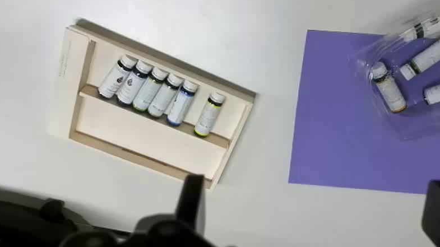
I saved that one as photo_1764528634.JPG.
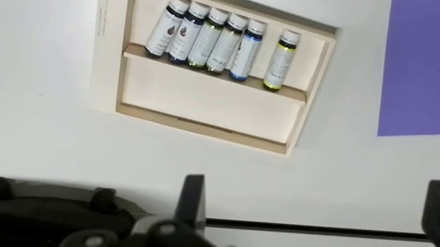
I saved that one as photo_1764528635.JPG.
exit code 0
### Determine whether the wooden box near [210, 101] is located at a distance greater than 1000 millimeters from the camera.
no

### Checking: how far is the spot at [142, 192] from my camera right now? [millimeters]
roughly 663 millimeters

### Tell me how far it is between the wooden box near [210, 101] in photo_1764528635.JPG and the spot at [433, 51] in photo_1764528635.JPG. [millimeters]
roughly 297 millimeters

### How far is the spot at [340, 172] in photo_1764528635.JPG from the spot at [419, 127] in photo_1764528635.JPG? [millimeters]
roughly 130 millimeters

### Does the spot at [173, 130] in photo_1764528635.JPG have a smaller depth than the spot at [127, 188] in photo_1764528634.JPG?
yes

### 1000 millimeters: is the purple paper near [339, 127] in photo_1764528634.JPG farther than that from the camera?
no

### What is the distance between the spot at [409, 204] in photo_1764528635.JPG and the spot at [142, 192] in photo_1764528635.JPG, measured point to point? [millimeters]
roughly 430 millimeters

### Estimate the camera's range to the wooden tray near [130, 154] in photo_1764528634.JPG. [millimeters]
roughly 696 millimeters

